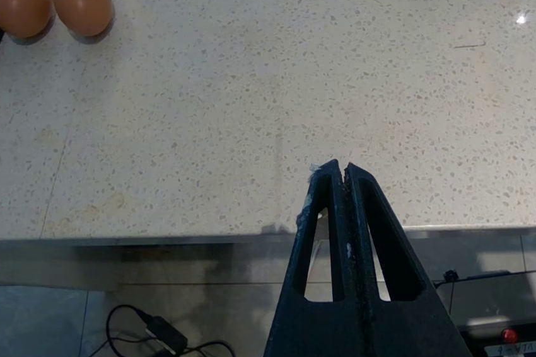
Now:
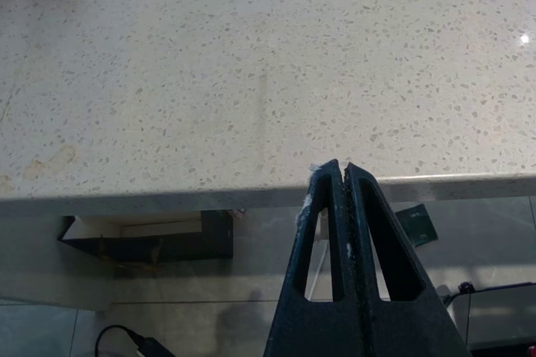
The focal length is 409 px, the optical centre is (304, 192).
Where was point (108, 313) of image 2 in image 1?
[117, 293]
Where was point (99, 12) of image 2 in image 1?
[135, 69]
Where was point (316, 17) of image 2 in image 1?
[324, 82]
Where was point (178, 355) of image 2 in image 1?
[184, 332]
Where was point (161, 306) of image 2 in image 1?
[167, 288]
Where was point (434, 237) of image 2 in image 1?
hidden
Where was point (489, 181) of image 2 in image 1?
[460, 230]
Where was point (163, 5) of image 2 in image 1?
[190, 64]
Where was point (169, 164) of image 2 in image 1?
[203, 211]
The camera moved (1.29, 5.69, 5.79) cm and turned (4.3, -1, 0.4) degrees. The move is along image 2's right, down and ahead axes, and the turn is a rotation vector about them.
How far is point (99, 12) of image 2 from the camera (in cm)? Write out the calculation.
Same point in image 1: (135, 69)
Lens distortion: small
Corrected for the turn = (135, 69) rotated by (-4.3, 1, -0.4) degrees = (146, 104)
Shift in y = 104 − 12 = 92 px
Pixels from centre = 104 − 192 = -88 px
Depth = (focal length × move down − pixels from centre × move ahead) ÷ shift = (409 × 5.69 − (-88) × 5.79) ÷ 92 = (2327.21 − (-509.52)) ÷ 92 = 2836.73 ÷ 92 = 30.8 cm
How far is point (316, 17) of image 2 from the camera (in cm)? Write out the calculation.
Same point in image 1: (324, 82)
Lens distortion: small
Corrected for the turn = (324, 82) rotated by (-4.3, 1, -0.4) degrees = (330, 114)
Shift in y = 114 − 17 = 97 px
Pixels from centre = 114 − 192 = -78 px
Depth = (focal length × move down − pixels from centre × move ahead) ÷ shift = (409 × 5.69 − (-78) × 5.79) ÷ 97 = (2327.21 − (-451.62)) ÷ 97 = 2778.83 ÷ 97 = 28.6 cm
